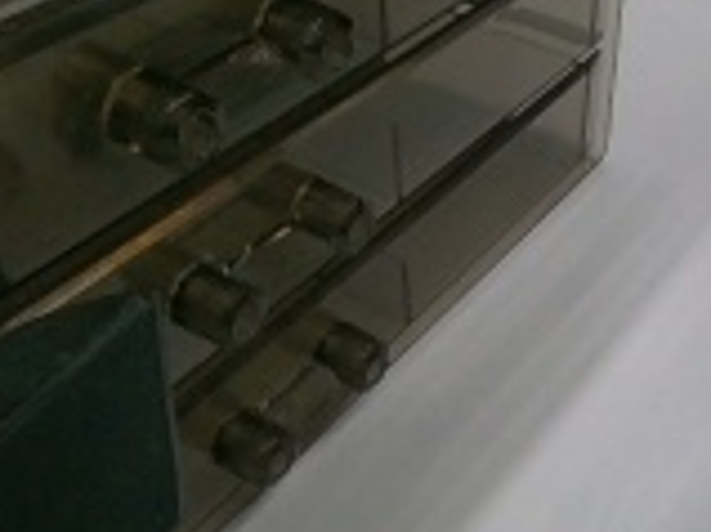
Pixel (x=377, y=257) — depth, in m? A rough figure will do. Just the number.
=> 0.19
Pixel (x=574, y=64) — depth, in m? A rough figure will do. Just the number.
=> 0.22
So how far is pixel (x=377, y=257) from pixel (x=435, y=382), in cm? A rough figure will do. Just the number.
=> 3
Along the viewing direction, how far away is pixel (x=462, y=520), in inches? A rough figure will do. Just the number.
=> 7
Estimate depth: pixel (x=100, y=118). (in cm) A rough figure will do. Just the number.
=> 13
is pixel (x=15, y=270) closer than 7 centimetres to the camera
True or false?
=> false
